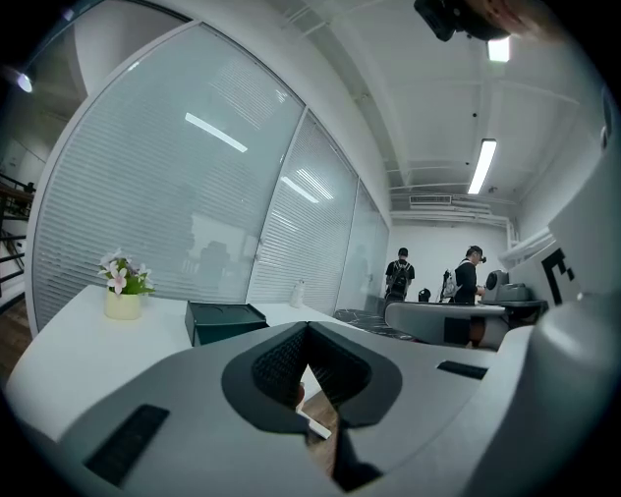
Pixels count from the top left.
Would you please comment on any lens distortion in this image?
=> The image has strong fisheye distortion, with curved lines and dark corners.
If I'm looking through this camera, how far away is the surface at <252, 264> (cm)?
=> 81.9
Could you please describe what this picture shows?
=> A wide fisheye view of a bright white room shows a gripper in the foreground, a white table with a potted plant and a dark box beside glass panels with blinds, and two people in dark clothing in the background.
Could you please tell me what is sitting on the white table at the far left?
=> Pink and white flowers in a pale yellow pot
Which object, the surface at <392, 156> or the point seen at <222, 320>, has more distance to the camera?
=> surface at <392, 156>
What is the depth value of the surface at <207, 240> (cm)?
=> 62.7
